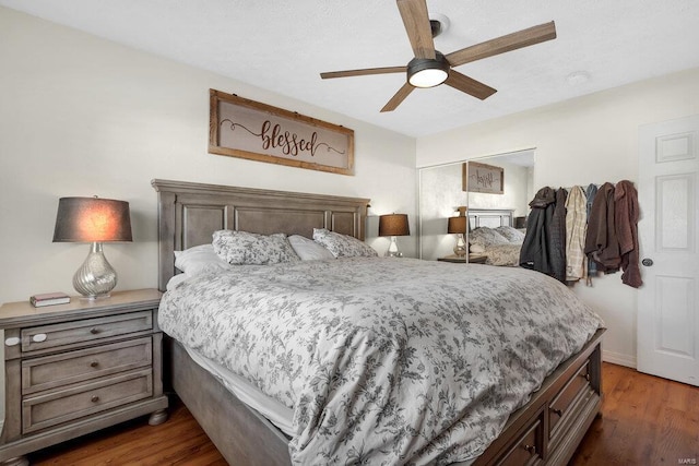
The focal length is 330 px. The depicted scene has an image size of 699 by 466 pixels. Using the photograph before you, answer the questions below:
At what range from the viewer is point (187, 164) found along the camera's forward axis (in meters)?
2.70

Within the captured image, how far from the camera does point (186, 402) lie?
1.92 meters

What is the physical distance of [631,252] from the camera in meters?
2.85

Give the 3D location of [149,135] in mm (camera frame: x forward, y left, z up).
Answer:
(2500, 1521, 738)

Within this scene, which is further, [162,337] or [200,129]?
[200,129]

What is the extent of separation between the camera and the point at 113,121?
2.35 metres

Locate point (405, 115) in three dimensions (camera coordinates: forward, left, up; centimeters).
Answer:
(380, -65, 136)

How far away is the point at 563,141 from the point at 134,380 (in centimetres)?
412

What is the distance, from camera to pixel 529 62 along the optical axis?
2.64 meters

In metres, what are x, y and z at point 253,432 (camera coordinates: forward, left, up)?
(1.25, 0.36, -0.76)

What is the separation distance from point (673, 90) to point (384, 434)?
3.65 metres

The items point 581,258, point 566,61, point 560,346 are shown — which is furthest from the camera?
point 581,258

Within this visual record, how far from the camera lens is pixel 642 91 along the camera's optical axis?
9.48 ft

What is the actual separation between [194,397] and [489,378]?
1.55m

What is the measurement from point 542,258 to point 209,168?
3.27m

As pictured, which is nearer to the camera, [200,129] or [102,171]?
[102,171]

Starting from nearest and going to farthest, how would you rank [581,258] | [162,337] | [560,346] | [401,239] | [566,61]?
[560,346] → [162,337] → [566,61] → [581,258] → [401,239]

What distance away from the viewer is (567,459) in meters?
1.60

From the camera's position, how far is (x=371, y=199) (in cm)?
414

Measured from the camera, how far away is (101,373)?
1.85 metres

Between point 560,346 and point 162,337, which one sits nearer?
point 560,346

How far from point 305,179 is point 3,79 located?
223 centimetres

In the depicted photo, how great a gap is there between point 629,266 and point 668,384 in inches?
37.2
